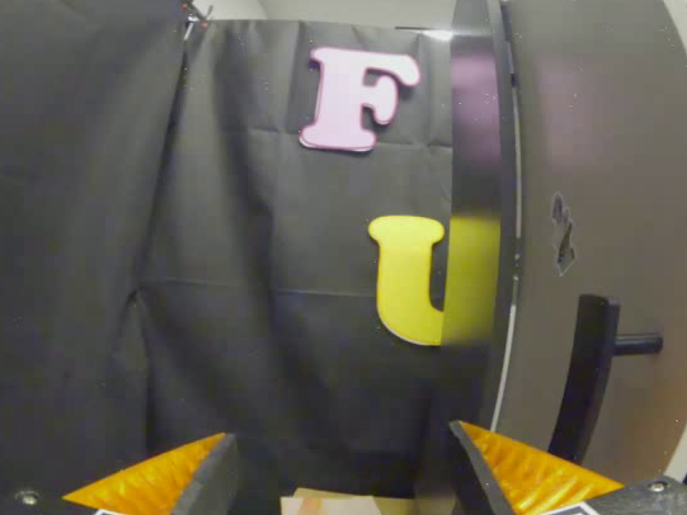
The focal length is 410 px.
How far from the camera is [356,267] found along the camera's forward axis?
983 millimetres

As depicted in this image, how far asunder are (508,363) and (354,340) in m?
0.599

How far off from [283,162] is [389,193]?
28.5cm

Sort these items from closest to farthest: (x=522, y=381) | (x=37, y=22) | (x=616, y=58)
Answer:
(x=616, y=58), (x=522, y=381), (x=37, y=22)

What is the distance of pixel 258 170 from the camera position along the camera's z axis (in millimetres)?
989

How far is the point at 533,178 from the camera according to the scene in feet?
1.180

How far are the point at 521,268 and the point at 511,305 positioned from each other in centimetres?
4.3

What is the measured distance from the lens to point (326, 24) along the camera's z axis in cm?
109.1

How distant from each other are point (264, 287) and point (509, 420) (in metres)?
0.695

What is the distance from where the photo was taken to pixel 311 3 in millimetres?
2454

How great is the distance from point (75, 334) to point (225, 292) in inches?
14.56

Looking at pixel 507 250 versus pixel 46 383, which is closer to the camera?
pixel 507 250

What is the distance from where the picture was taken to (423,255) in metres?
0.987

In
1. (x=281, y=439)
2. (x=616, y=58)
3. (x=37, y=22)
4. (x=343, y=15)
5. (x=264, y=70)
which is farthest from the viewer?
(x=343, y=15)

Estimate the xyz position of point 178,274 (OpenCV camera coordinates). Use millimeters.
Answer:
(-392, 51, 910)

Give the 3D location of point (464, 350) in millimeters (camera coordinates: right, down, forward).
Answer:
(158, 140, 505)

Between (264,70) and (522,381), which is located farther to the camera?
(264,70)

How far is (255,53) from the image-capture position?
1.046 meters

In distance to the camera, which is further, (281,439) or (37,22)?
(281,439)

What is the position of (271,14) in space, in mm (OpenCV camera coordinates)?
(-553, -2144, 2604)

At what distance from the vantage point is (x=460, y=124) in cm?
62.7

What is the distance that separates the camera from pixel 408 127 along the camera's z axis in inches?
41.57

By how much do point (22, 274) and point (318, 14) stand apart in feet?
9.812
